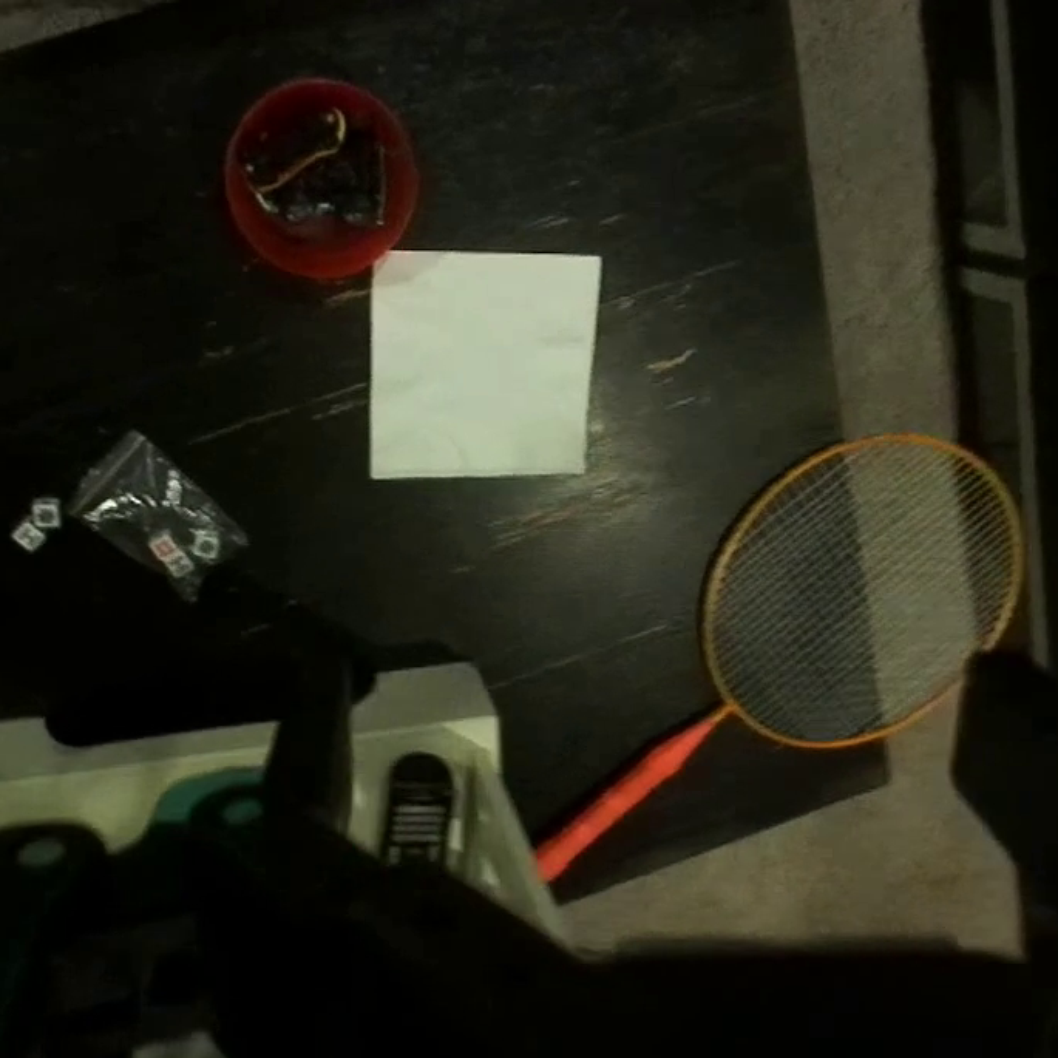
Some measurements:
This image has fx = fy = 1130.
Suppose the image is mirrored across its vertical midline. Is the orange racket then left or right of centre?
left
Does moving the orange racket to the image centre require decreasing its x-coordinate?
yes
